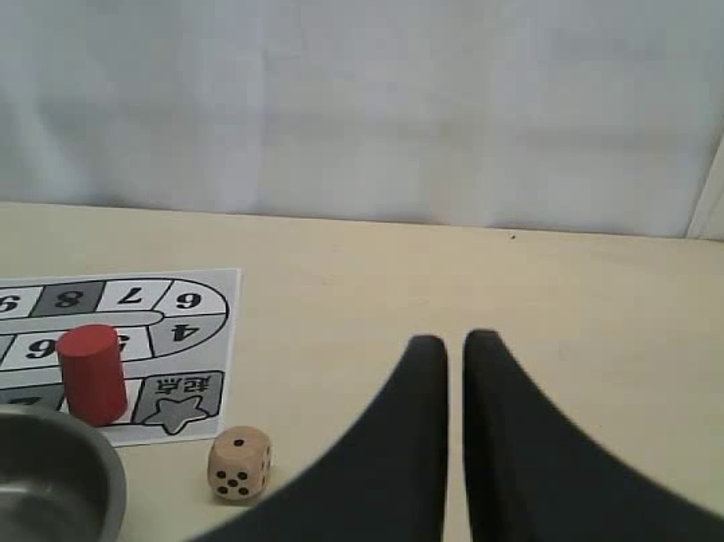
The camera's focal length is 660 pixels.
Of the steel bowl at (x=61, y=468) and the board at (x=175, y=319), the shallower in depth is the steel bowl.
